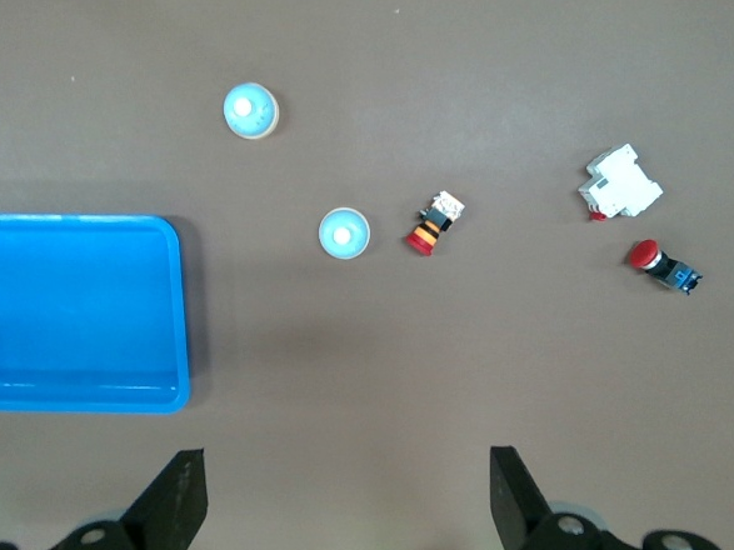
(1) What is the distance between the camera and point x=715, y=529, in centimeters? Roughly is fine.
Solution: Looks like 66 centimeters.
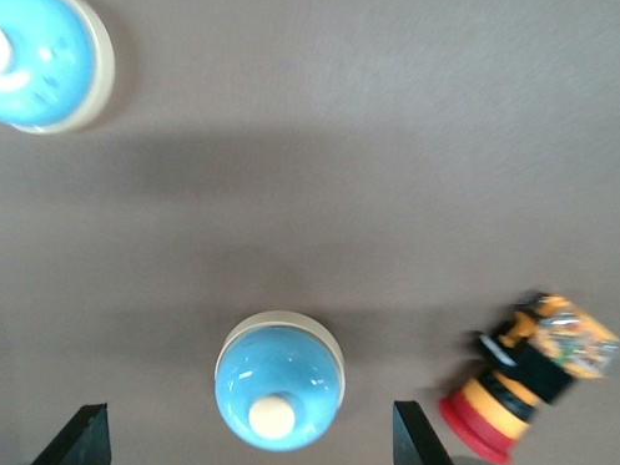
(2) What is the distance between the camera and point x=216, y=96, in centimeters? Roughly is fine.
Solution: Looks like 22 centimeters.
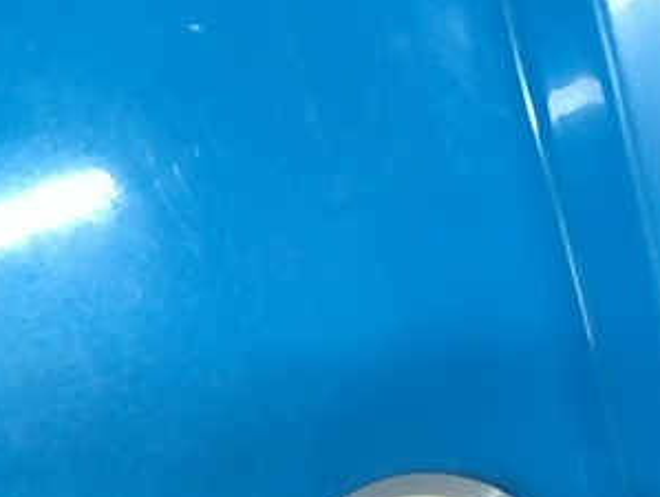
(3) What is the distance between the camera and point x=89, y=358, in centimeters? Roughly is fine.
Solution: Looks like 19 centimeters.
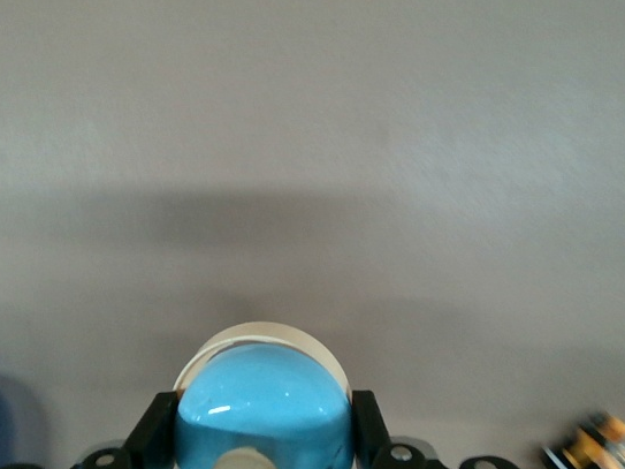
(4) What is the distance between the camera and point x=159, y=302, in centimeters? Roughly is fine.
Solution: Looks like 25 centimeters.
